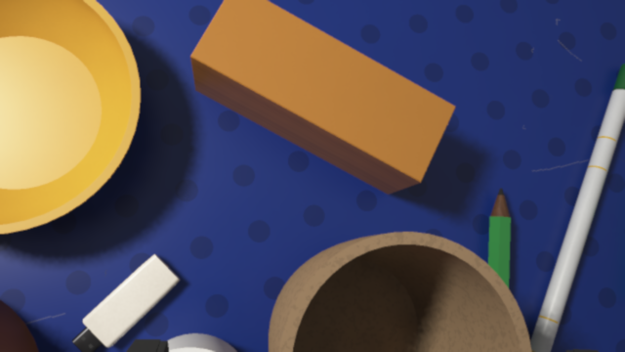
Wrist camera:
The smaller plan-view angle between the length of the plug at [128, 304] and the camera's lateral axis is 45 deg.
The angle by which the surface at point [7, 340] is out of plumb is 0 deg.
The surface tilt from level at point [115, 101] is 47 deg.
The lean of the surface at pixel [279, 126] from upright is 0 deg.
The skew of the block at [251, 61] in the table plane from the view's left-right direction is 27 deg.
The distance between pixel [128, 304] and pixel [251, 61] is 9 cm.
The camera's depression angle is 77 deg.
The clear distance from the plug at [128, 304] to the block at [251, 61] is 6 cm.
